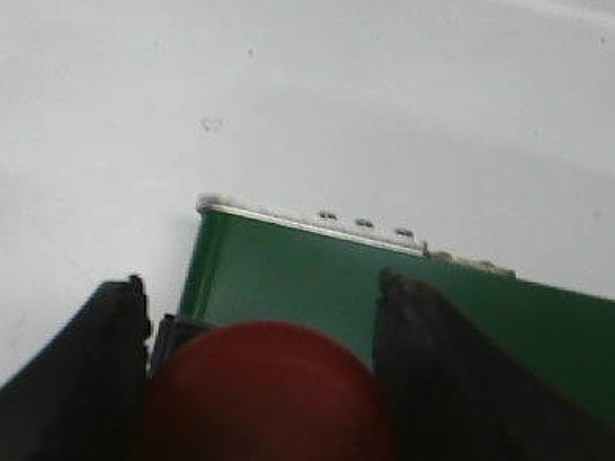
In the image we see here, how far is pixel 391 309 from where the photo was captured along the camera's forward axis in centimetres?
10.5

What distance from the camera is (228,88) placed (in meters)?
0.35

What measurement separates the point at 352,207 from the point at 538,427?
27.4cm

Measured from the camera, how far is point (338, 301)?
268 mm

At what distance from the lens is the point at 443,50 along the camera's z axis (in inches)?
14.59

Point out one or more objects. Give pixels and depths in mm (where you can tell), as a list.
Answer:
- white table (226, 18): 354 mm
- green conveyor belt (510, 347)

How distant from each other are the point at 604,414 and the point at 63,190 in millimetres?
224

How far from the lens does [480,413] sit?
0.08 m

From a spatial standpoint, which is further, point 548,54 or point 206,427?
point 548,54

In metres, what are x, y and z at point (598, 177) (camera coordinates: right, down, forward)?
(0.135, -0.025, 0.371)

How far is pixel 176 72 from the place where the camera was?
13.57 inches

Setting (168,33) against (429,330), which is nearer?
(429,330)

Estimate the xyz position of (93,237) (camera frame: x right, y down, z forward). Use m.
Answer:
(-0.091, 0.003, 0.325)

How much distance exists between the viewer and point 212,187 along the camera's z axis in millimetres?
338

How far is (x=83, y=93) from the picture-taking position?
336 mm

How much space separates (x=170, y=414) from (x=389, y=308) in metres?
0.03

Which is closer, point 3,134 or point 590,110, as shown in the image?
point 3,134
